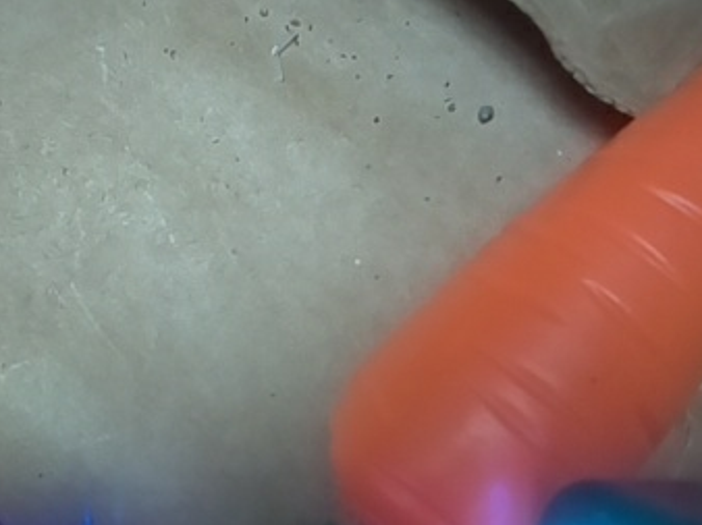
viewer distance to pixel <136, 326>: 8.3 cm
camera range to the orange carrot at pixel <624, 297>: 7.3 cm
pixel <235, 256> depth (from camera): 8.7 cm
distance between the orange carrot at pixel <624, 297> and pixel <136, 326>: 5.5 cm
